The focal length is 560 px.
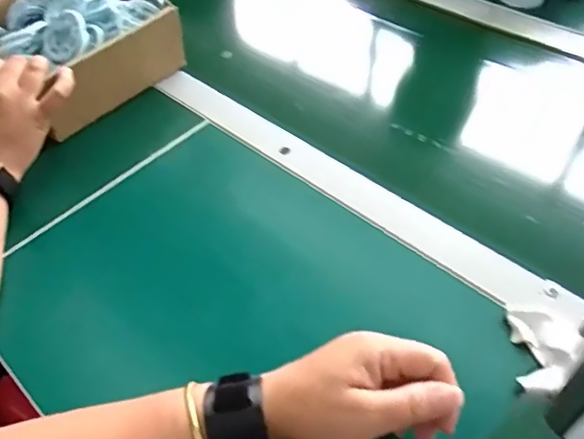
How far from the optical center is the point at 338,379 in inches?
12.50

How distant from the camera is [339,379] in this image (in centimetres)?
31.8

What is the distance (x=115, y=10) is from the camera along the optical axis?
2.056ft

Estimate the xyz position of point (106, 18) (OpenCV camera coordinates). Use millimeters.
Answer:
(-218, -235, 640)

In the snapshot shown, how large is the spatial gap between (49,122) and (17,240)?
119 mm

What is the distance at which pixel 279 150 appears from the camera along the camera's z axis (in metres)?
0.552

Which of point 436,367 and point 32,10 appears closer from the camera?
point 436,367

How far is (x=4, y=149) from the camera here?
0.495 m

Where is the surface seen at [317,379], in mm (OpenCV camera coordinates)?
(14, 92, 319)

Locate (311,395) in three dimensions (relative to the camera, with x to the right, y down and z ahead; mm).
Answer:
(10, 99, 314)

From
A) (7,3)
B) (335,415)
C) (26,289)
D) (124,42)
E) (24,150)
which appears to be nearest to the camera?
(335,415)

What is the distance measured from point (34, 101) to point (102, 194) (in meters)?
0.106

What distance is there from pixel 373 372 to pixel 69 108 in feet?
1.345

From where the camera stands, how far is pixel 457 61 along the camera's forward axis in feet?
3.747

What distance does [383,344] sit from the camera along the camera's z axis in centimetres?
32.9

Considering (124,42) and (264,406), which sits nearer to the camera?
(264,406)

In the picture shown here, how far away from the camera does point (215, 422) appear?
1.030 feet

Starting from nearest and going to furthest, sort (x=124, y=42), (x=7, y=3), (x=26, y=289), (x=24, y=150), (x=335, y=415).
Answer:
(x=335, y=415) < (x=26, y=289) < (x=24, y=150) < (x=124, y=42) < (x=7, y=3)

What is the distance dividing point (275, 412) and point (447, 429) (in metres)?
0.100

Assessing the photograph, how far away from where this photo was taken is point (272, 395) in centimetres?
31.9

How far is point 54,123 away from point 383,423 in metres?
0.426

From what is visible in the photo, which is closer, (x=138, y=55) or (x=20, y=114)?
(x=20, y=114)

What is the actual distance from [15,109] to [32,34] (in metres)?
0.180
